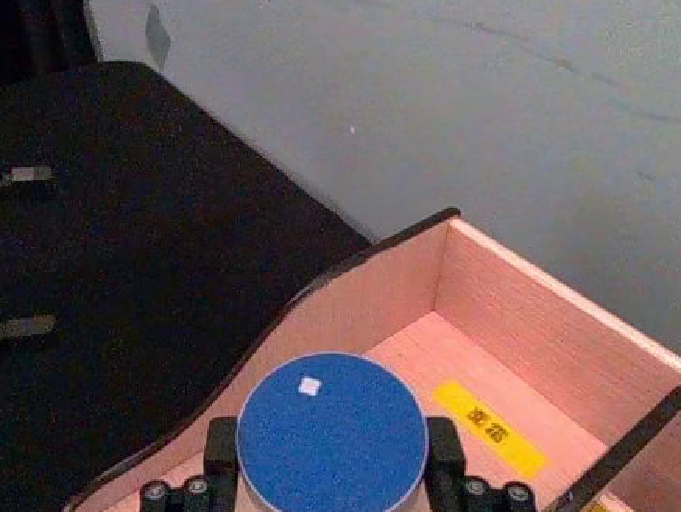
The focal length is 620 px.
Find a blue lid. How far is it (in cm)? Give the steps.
Location: (331, 439)
Endpoints: (237, 446), (427, 436)
Size in pixels = √((427 − 237)² + (446 − 436)²) = 190 px
Physical size ≈ 4.6 cm
Depth = focal length × physical size / size in pixels = 620 × 4.6 / 190 = 15.0 cm
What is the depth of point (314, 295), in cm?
22.8
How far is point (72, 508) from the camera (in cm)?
21.0
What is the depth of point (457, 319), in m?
0.282
